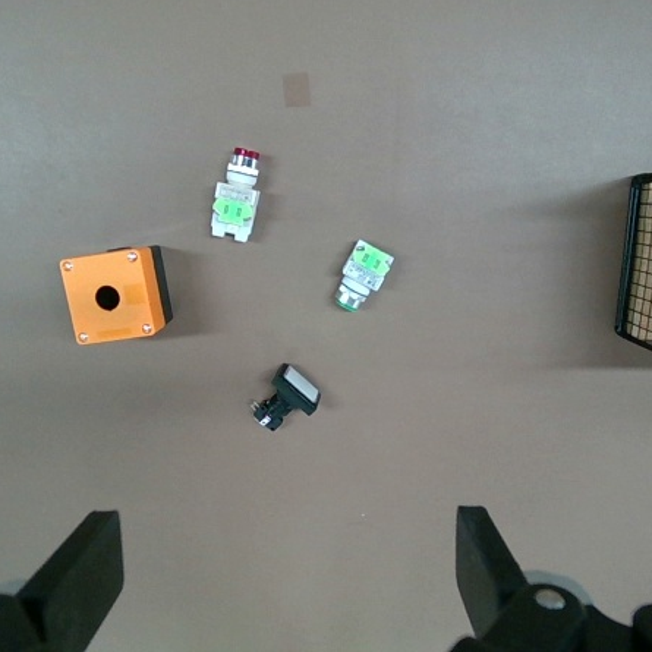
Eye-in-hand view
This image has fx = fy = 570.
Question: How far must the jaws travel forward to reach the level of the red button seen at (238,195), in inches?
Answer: Approx. 14.3 in

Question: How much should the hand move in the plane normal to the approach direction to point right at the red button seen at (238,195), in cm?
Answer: Left: 7.2 cm, up: 13.2 cm

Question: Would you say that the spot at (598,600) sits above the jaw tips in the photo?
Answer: No

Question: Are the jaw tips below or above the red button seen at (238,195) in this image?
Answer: Below

